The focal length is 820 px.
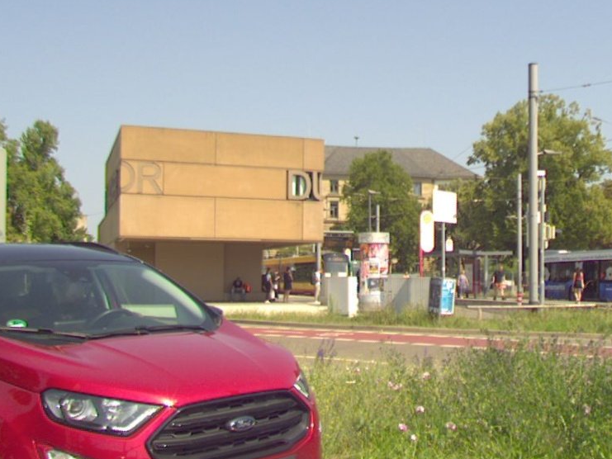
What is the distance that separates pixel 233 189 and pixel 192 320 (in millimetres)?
32298

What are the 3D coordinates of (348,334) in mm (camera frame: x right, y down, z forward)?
(1039, 2520, 20213)

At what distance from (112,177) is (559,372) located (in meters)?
36.4

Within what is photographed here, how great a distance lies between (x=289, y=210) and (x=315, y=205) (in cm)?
126

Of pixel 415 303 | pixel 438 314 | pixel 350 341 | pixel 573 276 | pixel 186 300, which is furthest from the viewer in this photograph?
pixel 573 276

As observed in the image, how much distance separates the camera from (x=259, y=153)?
37749 mm

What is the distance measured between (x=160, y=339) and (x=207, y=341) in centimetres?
23

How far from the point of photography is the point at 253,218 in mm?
37519

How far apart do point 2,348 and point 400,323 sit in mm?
17812

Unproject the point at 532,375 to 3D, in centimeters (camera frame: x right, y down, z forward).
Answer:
(185, 116, 659)

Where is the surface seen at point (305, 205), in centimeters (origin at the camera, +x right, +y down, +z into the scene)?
(0, -108, 3822)

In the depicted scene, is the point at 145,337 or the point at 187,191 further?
the point at 187,191

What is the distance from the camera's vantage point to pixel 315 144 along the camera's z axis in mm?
38581

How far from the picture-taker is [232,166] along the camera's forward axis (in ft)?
123

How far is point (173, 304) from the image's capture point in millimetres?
5229

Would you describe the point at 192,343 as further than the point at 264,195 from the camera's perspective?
No

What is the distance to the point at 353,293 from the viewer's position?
23743 mm

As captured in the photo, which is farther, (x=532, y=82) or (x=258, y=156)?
(x=258, y=156)

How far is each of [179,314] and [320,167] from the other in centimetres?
3346

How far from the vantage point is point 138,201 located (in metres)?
36.2

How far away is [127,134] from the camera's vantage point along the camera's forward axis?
36.2 meters

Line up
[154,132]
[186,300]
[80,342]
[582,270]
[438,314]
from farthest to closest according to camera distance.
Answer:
[582,270]
[154,132]
[438,314]
[186,300]
[80,342]

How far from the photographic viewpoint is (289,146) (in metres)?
38.2
